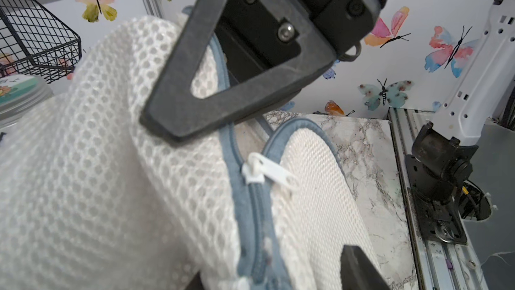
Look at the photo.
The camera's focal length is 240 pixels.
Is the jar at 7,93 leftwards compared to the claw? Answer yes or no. Yes
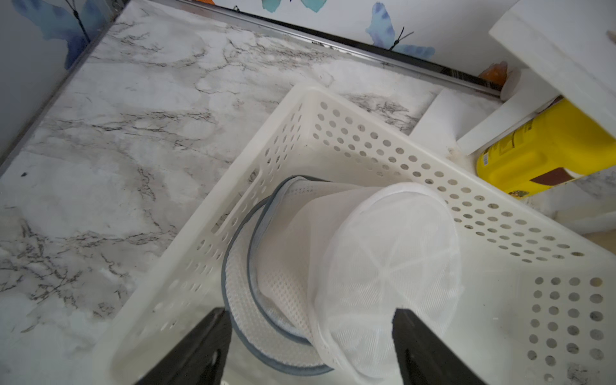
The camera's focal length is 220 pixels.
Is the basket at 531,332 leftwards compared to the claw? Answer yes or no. No
